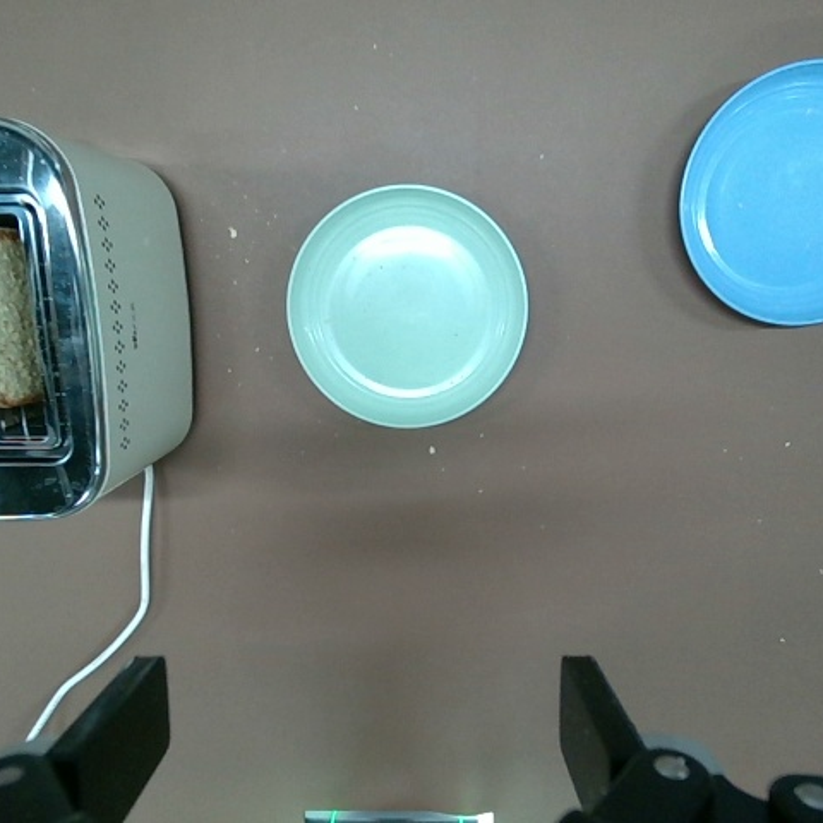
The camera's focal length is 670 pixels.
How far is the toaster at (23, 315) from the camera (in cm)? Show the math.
Real size ~ 24.3 cm
Edge pixels: (23, 124), (23, 518)
Apparent size = 518 - 124 = 394 px
Distance = focal length * real size / apparent size = 670 * 24.3 / 394 = 41.3 cm
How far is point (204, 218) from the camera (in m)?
0.56
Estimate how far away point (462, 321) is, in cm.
56.5
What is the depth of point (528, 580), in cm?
62.2
